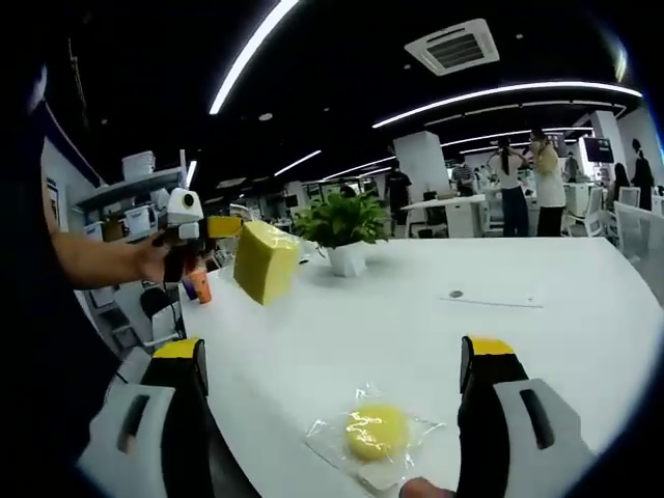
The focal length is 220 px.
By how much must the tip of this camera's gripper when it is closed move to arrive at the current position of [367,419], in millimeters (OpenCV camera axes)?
(31, 161, 78)

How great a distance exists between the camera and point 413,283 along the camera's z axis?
27.74 inches

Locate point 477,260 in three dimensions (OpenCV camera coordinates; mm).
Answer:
(584, 62, 746)

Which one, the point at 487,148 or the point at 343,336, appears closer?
the point at 343,336

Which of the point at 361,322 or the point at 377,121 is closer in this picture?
the point at 361,322

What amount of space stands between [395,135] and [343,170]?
1.784m

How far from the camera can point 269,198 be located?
5.905 meters

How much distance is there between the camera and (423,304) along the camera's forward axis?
0.548 metres

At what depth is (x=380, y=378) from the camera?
1.057 ft

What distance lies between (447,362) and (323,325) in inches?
13.23

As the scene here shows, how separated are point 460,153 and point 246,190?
6.264 meters

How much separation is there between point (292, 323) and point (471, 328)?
18.46 inches

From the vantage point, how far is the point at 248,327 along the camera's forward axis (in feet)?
1.958

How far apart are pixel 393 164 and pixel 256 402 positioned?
6.181 m

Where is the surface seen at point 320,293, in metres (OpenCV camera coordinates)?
(-0.049, 0.175, 0.795)

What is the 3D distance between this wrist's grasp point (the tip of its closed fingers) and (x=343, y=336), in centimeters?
38.7

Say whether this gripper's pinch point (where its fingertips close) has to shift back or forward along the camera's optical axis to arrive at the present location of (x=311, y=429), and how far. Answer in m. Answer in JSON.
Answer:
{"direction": "forward", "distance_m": 0.105}

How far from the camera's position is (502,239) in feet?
2.847

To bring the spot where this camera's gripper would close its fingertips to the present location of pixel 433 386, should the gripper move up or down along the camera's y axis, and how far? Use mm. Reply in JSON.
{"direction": "down", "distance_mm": 168}

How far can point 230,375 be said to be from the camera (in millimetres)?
372

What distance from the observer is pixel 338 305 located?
2.176 ft

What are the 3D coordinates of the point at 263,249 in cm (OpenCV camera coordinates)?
(-7.9, 0.4, 23.8)

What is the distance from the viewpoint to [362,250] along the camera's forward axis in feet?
2.914

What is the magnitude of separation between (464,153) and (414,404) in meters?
6.821

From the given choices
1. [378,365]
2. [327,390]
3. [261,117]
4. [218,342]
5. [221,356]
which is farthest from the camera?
[261,117]

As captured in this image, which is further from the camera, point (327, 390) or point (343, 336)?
point (343, 336)

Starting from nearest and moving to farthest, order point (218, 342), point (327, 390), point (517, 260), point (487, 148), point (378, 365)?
point (327, 390) → point (378, 365) → point (218, 342) → point (517, 260) → point (487, 148)
